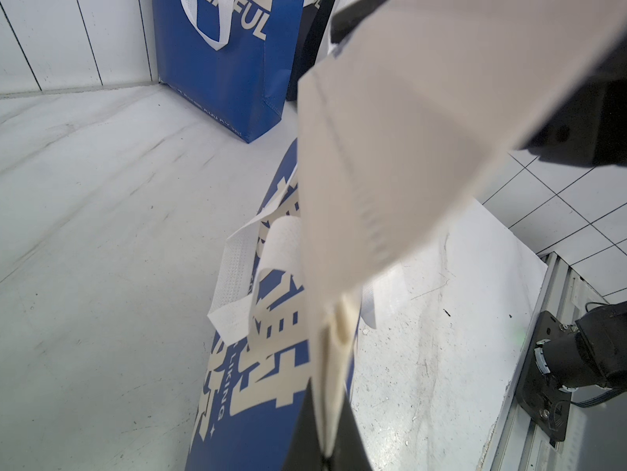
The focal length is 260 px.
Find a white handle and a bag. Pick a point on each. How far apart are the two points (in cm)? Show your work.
White handle: pixel (223, 17), depth ≈ 34.3 cm
Bag: pixel (229, 72), depth ≈ 38.0 cm
Offset in the image plane ≈ 4.7 cm
Depth offset = 38.0 − 34.3 = 3.7 cm
Straight-line distance = √(offset in the image plane² + depth offset²) = √(4.7² + 3.7²) = 6.0 cm
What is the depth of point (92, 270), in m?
0.27
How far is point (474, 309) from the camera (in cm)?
42.8
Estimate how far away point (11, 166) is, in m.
0.29
